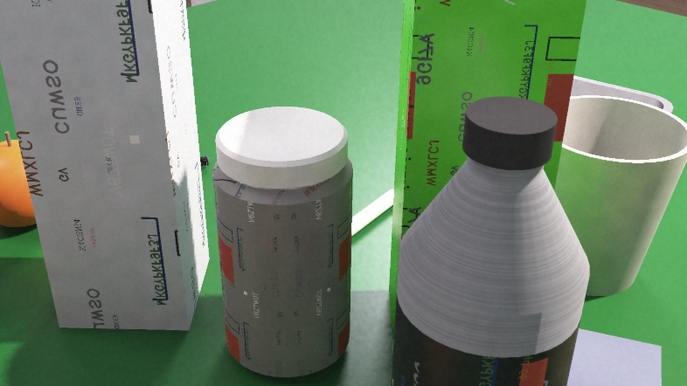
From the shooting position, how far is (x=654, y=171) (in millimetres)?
427

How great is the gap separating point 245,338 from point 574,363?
163mm

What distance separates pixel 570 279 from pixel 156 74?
21.2cm

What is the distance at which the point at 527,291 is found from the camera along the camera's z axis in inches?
10.34

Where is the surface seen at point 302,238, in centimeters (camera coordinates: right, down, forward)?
(-1.9, 2.1, 36.9)

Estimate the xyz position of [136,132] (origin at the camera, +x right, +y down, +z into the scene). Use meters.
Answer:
(-0.101, -0.030, 0.387)

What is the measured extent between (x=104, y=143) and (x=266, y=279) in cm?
10.5

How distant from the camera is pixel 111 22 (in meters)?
0.359

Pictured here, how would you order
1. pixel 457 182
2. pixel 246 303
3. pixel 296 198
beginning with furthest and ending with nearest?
pixel 246 303 → pixel 296 198 → pixel 457 182

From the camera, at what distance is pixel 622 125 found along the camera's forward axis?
49.8cm

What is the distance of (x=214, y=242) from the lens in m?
0.529

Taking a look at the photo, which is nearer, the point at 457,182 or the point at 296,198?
the point at 457,182

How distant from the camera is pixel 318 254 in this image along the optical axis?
37.8 centimetres

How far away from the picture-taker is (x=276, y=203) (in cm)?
35.8

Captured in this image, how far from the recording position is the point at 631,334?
453mm

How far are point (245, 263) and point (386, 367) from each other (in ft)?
0.342
